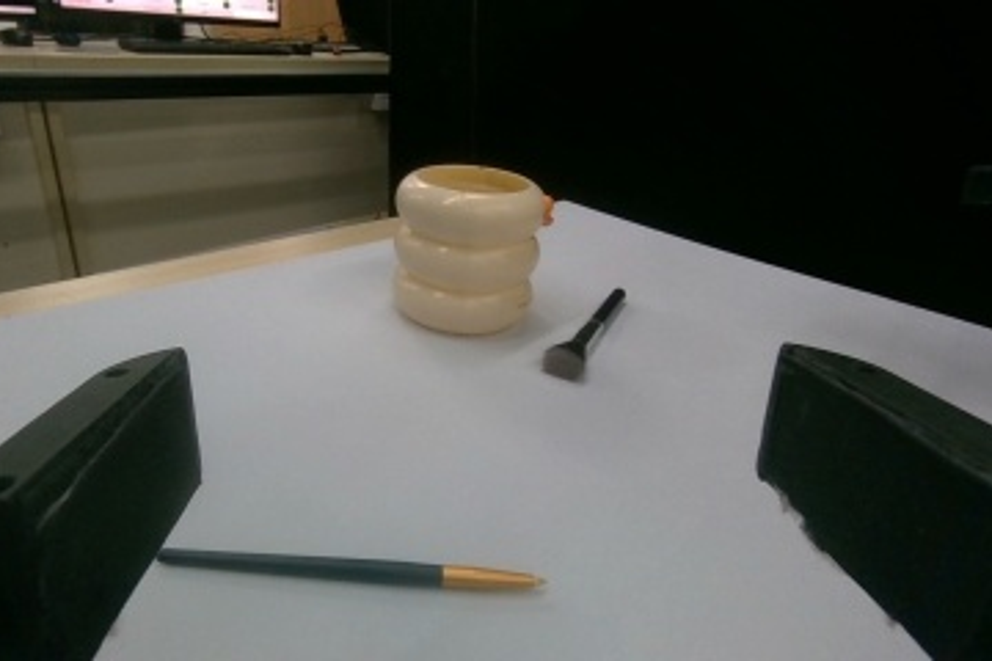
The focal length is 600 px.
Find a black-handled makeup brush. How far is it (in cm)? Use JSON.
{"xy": [585, 334], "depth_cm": 40.3}
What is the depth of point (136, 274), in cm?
51.5
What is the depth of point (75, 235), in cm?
141.4
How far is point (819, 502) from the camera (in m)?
0.080
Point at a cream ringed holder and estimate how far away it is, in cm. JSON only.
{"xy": [467, 249], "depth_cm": 38.3}
